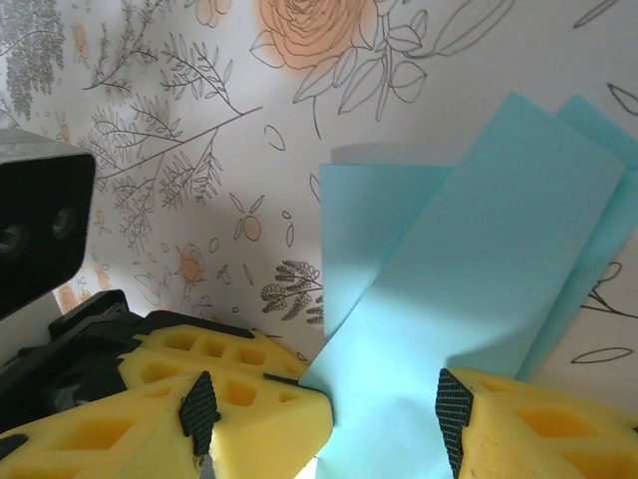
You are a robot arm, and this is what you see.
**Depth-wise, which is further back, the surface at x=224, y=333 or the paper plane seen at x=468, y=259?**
the surface at x=224, y=333

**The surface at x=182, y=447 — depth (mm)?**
75 mm

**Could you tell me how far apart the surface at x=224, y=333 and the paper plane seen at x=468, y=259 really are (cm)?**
9.3 cm

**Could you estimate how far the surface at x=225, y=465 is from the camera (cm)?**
9.7 cm

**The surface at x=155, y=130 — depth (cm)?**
16.9 cm

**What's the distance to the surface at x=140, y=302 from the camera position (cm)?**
21.2 cm

